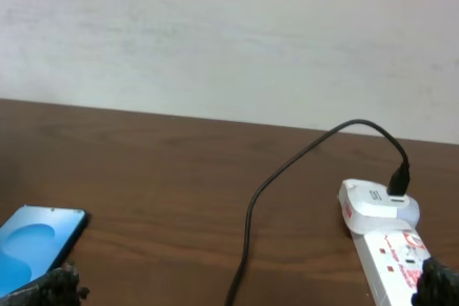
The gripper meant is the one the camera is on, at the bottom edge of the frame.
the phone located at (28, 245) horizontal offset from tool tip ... left 19 centimeters
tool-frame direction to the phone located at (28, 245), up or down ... down
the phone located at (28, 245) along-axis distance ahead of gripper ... 18 centimeters
